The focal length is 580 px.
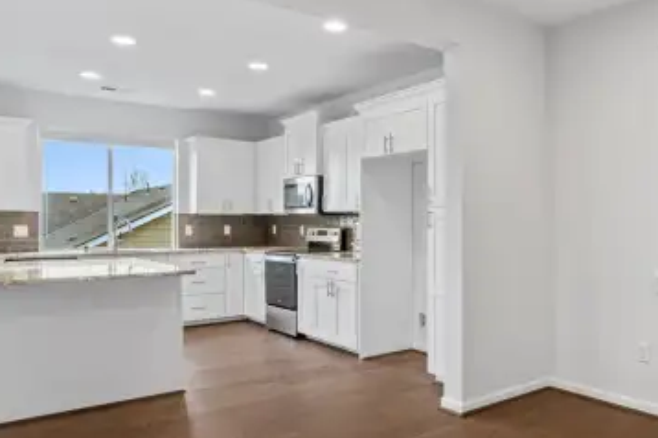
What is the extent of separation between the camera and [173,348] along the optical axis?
463 cm

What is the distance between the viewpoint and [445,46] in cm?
377

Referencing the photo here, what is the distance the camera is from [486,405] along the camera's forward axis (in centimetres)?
386

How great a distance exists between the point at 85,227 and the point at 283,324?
2713mm

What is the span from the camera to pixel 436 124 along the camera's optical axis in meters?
4.63

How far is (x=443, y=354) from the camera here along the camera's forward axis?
4.28 meters

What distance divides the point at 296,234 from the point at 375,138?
109 inches

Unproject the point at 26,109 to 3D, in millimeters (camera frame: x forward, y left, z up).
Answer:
(7048, 3206, 1186)

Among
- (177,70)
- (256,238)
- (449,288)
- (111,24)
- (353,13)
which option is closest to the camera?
(353,13)

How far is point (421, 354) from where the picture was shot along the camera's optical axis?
5566 millimetres

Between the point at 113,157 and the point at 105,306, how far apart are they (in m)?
3.68

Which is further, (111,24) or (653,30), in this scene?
(111,24)

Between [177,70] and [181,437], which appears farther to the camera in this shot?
[177,70]

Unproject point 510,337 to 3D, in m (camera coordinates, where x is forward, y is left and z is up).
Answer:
(4.00, -1.30, -0.85)

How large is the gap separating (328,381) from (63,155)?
14.7ft

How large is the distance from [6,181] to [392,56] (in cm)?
427

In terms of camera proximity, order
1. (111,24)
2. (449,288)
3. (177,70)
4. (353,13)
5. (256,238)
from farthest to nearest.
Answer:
(256,238) → (177,70) → (111,24) → (449,288) → (353,13)

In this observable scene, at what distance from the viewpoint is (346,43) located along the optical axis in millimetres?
4774

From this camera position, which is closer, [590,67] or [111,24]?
[590,67]

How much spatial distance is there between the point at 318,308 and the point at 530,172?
2.83m

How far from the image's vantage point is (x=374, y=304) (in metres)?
5.50

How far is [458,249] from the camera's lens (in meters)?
3.82

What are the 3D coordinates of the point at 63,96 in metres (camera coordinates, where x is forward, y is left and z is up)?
(7.23, 2.91, 1.37)
